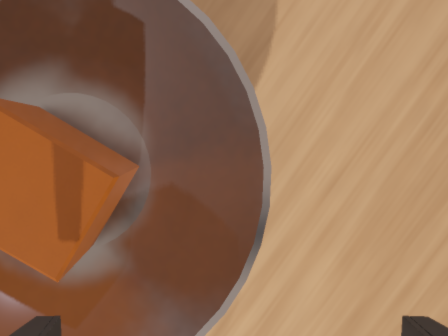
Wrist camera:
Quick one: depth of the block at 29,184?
144 mm
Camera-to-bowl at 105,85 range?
200 mm
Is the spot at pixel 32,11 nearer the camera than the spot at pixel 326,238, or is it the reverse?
the spot at pixel 32,11
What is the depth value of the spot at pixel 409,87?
216 mm
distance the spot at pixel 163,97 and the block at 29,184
76 mm
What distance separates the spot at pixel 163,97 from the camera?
197 mm
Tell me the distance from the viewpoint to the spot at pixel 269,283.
218 mm
